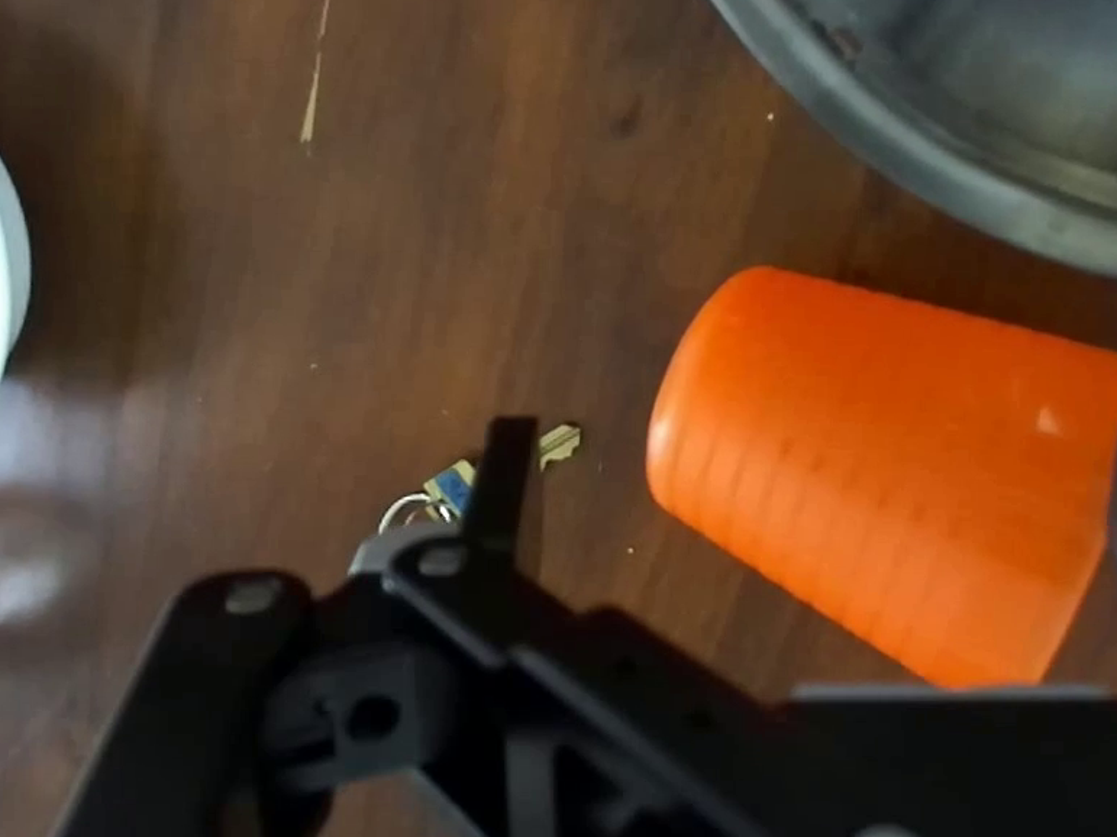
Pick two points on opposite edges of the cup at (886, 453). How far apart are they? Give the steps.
Real span: about 6.6 cm
Opposite edges: (827, 617), (941, 307)
Apparent span = sqrt((941 - 827)^2 + (617 - 307)^2) = 330 px
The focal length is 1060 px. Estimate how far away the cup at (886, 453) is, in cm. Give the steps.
Depth = focal length * real span / apparent span = 1060 * 6.6 / 330 = 21.2 cm
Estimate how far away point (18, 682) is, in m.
0.369
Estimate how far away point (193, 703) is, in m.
0.092
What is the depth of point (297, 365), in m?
0.306
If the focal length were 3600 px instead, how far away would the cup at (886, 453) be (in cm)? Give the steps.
Depth = focal length * real span / apparent span = 3600 * 6.6 / 330 = 72.0 cm
